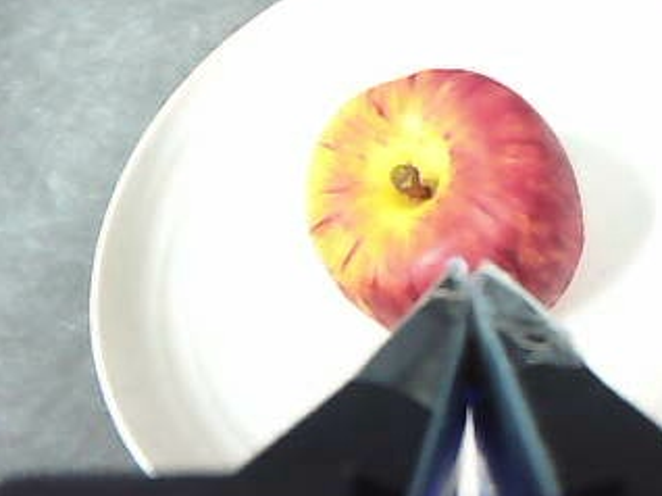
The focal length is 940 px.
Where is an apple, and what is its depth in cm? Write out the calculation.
Pixel: (440, 167)
Endpoints: (308, 211), (572, 176)
Apparent size = √((572 − 308)² + (211 − 176)²) = 266 px
Real size ≈ 6.6 cm
Depth = focal length × real size ÷ apparent size = 940 × 6.6 ÷ 266 = 23.3 cm
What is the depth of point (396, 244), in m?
0.220
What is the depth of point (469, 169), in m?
0.222
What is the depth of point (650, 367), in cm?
24.7
